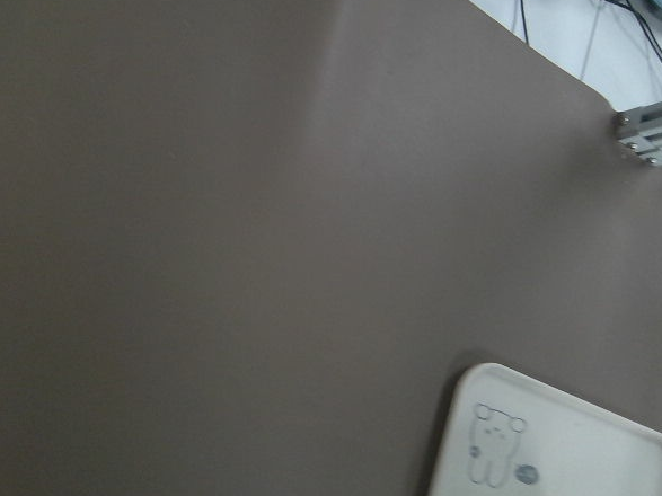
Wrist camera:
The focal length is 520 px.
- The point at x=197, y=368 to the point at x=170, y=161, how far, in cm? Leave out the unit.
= 13.7
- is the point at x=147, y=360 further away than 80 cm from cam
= no
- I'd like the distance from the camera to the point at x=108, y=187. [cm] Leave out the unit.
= 32.6
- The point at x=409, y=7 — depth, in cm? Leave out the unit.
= 42.9
